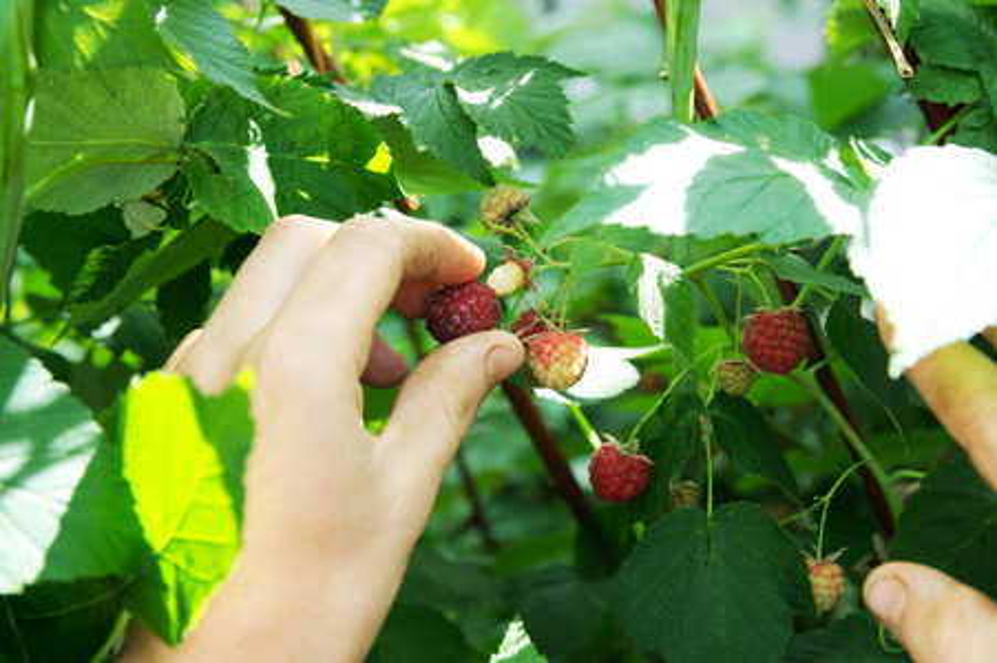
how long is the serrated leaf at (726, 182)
7.5cm

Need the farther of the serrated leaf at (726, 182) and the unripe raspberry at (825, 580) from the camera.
the unripe raspberry

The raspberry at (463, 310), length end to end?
2.0cm

